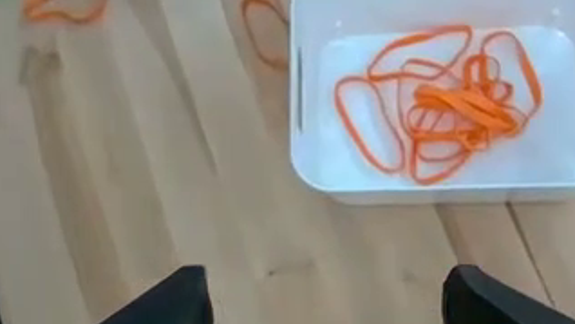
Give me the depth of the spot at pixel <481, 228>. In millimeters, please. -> Close to 390 millimeters.
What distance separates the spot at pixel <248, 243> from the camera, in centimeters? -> Roughly 40.9 centimeters from the viewpoint.
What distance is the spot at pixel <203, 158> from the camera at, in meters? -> Looks like 0.429 meters.
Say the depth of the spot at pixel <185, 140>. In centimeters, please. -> The spot at pixel <185, 140> sits about 43.5 centimeters away.
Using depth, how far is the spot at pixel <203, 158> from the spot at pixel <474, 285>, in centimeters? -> It's about 34.8 centimeters.
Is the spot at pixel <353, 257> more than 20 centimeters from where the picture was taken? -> yep
